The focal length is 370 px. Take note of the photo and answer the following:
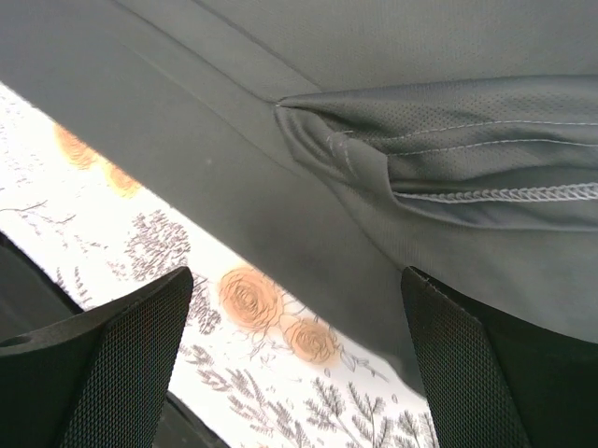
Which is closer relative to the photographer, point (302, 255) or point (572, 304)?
point (572, 304)

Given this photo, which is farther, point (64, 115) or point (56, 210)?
point (56, 210)

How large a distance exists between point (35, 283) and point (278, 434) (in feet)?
0.711

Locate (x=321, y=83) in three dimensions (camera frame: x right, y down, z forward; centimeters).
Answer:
(1.0, -6.3, 16.0)

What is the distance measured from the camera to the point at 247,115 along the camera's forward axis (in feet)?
0.581

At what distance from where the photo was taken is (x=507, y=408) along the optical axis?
2.86 inches

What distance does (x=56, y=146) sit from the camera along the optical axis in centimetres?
23.2

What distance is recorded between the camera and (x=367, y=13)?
14.6cm

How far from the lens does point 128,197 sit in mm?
221

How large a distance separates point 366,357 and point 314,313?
35 millimetres

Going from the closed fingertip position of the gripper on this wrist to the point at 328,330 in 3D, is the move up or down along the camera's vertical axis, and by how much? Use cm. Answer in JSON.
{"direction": "down", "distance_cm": 3.5}

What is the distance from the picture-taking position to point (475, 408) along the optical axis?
0.087 metres

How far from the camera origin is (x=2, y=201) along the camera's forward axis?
0.268m

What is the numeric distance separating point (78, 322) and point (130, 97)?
15.1 cm

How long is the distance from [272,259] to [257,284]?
19 mm

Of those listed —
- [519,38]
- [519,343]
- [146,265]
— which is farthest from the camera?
[146,265]

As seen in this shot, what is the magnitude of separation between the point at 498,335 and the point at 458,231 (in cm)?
8.3

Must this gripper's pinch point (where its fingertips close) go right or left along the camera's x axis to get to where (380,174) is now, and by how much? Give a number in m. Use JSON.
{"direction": "right", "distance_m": 0.035}

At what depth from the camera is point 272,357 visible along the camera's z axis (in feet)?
0.702

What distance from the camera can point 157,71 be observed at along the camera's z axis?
0.619ft

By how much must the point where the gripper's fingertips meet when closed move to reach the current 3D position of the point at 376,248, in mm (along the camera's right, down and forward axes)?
(37, -9, 23)

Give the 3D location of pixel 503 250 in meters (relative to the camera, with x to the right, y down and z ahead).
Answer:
(0.085, 0.009, 0.152)

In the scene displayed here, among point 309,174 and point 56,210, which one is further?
point 56,210

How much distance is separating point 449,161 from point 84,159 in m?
0.209

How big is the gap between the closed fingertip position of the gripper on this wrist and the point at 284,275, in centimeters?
4.7

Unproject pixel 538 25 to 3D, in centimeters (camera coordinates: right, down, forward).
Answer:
(8.4, -7.1, 12.7)

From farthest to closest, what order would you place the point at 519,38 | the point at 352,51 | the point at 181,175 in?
the point at 181,175
the point at 352,51
the point at 519,38
